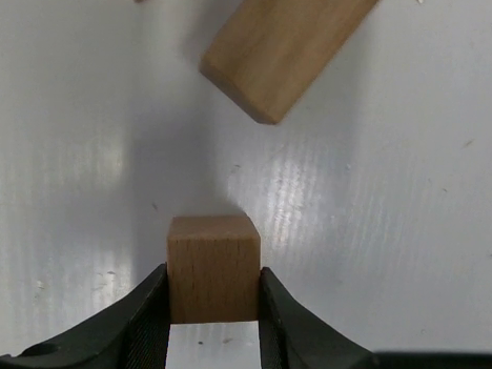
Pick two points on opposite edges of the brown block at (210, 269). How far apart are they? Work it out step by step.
Real size ≈ 3.0 cm
Edge pixels: (167, 269), (259, 269)
Size in pixels = 259 - 167 = 92 px
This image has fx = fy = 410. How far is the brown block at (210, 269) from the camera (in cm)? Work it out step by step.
Distance = focal length * real size / size in pixels = 410 * 3.0 / 92 = 13.4 cm
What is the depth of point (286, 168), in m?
0.156
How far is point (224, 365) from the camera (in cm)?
17.5
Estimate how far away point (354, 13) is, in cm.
11.7
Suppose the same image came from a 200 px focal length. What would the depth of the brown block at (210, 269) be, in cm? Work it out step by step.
Distance = focal length * real size / size in pixels = 200 * 3.0 / 92 = 6.5 cm
